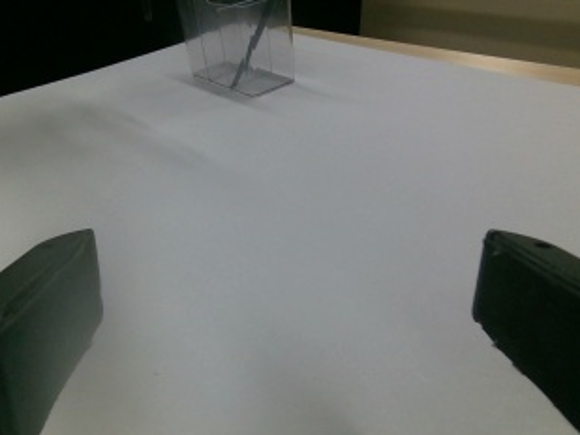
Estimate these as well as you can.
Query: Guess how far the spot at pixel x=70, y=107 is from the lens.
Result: Approx. 0.433 m
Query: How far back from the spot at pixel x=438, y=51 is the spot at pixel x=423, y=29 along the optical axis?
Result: Approx. 0.916 m
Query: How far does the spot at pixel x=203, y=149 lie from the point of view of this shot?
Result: Approx. 0.330 m
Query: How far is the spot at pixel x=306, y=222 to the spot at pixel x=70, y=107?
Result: Approx. 0.341 m
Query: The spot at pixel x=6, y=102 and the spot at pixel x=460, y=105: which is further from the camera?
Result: The spot at pixel x=6, y=102
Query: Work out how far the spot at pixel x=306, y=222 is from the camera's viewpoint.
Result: Approx. 0.244 m
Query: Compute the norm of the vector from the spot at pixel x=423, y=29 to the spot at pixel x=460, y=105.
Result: Approx. 1.256 m
